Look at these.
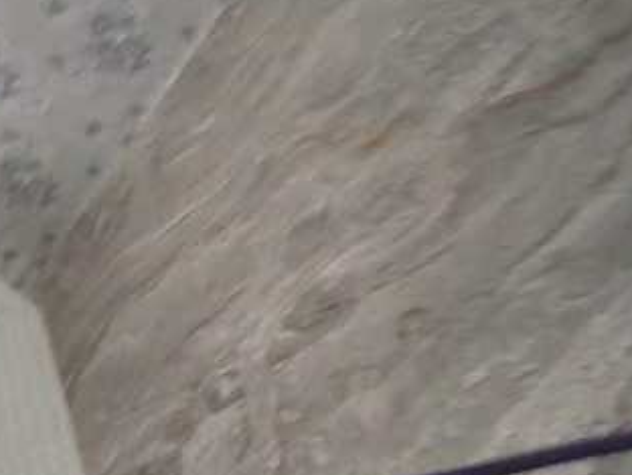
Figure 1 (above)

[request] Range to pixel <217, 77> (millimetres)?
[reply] 467
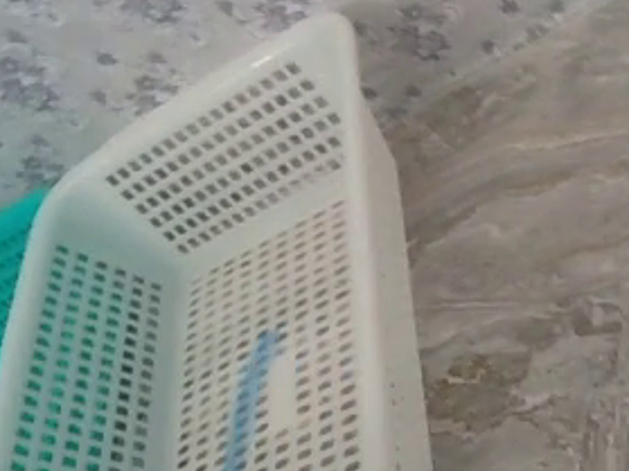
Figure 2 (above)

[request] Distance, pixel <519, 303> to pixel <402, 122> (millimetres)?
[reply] 190
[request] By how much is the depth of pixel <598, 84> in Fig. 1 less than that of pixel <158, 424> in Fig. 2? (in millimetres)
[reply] 285
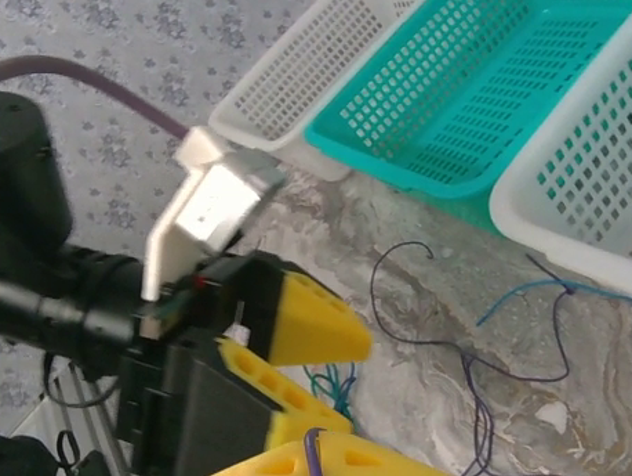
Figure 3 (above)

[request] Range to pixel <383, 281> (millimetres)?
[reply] 510
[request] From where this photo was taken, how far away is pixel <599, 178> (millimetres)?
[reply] 371
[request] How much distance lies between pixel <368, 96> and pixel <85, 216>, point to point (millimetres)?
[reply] 414
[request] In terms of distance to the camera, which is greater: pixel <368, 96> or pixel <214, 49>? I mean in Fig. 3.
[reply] pixel <214, 49>
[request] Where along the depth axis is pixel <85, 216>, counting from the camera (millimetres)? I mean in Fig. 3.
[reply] 726
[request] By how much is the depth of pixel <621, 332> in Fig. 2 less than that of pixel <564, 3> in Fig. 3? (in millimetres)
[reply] 196
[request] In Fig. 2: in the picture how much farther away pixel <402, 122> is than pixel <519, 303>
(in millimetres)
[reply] 146
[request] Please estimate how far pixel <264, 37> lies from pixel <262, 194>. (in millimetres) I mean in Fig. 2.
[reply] 105
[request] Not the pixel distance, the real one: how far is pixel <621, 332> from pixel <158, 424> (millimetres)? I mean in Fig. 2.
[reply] 308
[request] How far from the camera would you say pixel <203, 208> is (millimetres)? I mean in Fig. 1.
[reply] 431
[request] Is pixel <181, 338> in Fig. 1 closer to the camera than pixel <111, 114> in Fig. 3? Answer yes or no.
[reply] Yes.
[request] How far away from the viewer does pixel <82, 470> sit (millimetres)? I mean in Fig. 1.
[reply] 403
